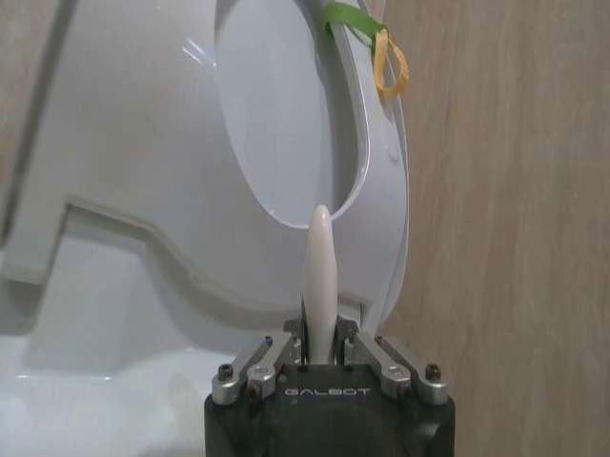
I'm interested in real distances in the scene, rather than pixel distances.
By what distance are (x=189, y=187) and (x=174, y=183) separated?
1.1cm

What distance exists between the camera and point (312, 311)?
0.177 metres

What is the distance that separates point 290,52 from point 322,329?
1.074 feet

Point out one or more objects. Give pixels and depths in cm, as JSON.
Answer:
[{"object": "lid", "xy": [124, 152], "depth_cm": 22.1}]

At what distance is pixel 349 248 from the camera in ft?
1.160

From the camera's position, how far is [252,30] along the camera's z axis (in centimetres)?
37.5

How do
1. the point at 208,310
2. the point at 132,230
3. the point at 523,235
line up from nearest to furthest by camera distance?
the point at 132,230, the point at 208,310, the point at 523,235

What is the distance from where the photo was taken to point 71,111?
20.1 cm

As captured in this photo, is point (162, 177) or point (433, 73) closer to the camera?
point (162, 177)

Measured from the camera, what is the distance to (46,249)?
0.674ft

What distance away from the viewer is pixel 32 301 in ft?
0.686

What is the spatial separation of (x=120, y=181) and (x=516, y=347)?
0.605 m

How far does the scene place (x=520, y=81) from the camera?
0.625m

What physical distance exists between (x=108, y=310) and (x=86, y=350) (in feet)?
0.080

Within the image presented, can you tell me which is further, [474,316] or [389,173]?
[474,316]

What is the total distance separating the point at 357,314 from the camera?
0.400 meters

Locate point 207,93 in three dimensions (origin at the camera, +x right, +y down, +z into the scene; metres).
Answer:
(-0.081, -0.082, 0.247)

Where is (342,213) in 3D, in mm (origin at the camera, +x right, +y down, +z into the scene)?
(37, -14, 339)
